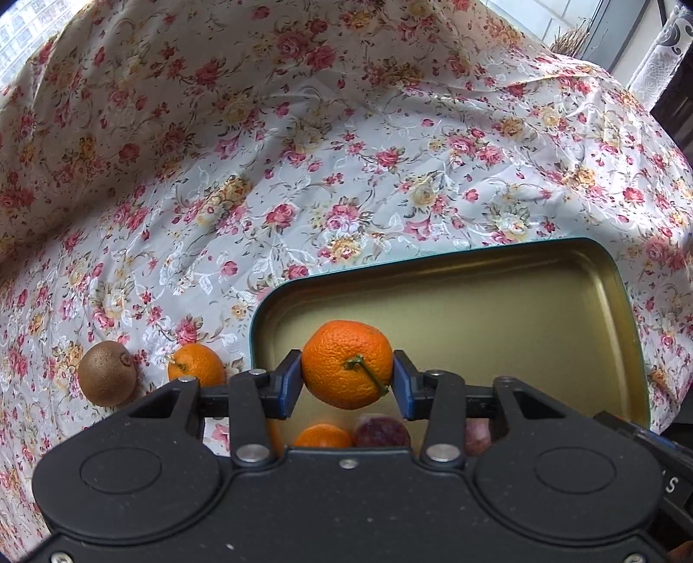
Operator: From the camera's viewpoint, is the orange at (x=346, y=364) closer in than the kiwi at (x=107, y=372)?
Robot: Yes
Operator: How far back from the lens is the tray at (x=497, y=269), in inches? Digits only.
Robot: 9.5
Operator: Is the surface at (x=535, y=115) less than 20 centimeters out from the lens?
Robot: No
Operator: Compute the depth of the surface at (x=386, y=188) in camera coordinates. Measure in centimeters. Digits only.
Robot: 27.6
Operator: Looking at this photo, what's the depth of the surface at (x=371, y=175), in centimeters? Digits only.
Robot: 28.1
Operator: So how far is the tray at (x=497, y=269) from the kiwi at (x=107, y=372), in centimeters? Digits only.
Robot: 31.7
